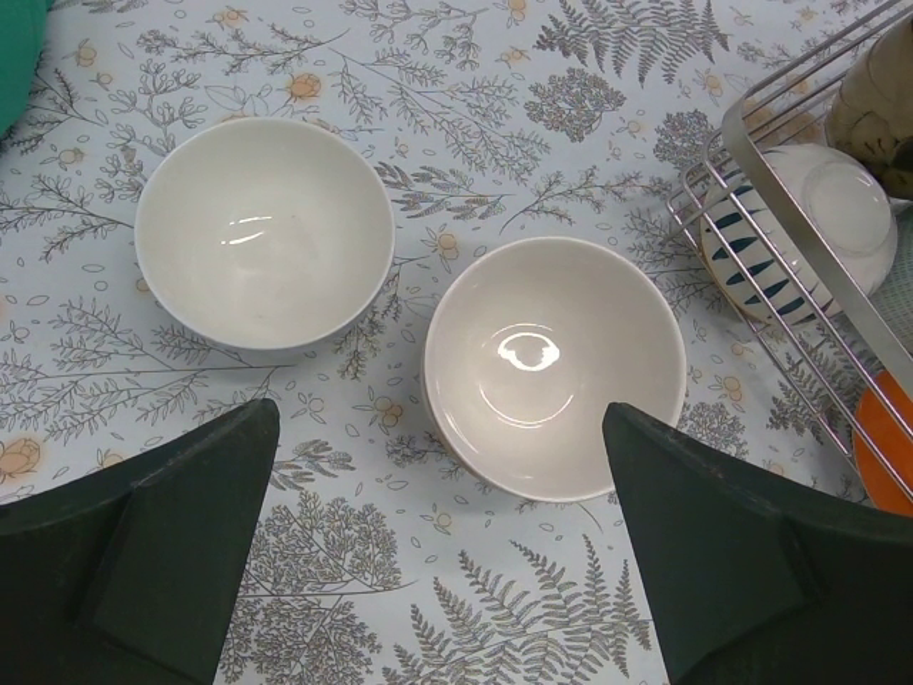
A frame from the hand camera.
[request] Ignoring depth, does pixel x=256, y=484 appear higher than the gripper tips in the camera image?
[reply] no
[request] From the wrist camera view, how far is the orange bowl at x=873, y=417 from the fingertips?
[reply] 30.8 centimeters
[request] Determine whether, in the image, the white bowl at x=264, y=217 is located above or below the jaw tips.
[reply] above
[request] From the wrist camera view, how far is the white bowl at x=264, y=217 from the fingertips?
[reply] 20.4 centimeters
